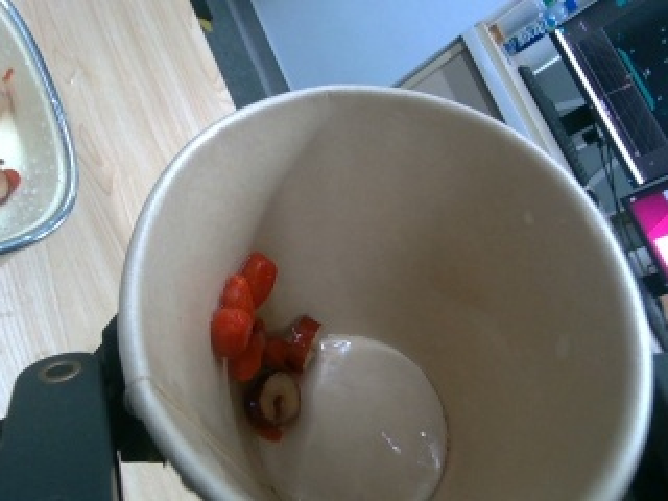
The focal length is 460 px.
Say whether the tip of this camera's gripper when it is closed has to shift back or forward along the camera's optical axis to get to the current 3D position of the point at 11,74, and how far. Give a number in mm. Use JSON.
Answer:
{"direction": "forward", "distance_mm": 76}

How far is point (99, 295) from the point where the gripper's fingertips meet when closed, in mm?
246

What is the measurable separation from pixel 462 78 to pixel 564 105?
0.63m

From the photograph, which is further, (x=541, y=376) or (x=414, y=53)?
(x=414, y=53)

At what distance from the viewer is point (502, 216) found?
0.10m

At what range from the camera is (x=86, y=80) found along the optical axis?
0.36 metres

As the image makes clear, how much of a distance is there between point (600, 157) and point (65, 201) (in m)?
1.83

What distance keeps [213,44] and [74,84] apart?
4.443 feet

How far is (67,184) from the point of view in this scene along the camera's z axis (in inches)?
6.83

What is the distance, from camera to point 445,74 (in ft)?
4.52

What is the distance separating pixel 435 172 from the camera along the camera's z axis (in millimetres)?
104

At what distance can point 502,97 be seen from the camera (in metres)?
1.27

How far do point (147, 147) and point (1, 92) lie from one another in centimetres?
20.1

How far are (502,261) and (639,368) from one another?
0.04m

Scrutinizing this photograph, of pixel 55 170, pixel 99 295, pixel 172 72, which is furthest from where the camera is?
pixel 172 72

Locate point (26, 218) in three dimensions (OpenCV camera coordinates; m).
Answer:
(-0.119, -0.013, 0.167)

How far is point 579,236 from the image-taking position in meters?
0.08

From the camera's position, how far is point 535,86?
1.49 meters

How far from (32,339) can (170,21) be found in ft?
1.20

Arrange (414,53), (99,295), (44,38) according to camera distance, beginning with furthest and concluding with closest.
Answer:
(414,53)
(44,38)
(99,295)

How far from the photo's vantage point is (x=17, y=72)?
0.614ft

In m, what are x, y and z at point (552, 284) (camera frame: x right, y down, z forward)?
(0.040, 0.006, 0.086)

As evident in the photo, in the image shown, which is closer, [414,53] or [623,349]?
[623,349]

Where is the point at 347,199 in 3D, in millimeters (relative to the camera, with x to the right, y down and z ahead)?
(3, -13, 120)

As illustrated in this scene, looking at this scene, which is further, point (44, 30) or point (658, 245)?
point (658, 245)

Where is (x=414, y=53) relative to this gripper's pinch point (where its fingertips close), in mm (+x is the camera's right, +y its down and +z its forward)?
(244, -615, 1297)

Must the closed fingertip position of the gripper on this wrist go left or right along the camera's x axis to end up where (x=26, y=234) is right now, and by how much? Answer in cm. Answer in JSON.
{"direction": "left", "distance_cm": 11.1}
